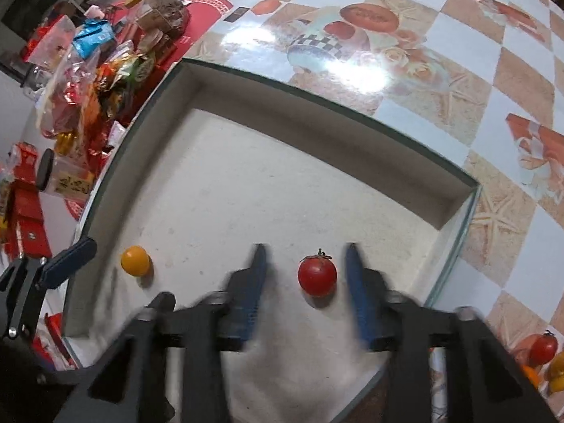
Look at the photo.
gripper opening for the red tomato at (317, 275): 0.02 m.
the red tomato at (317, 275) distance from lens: 0.11 m.
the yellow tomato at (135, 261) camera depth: 0.13 m.
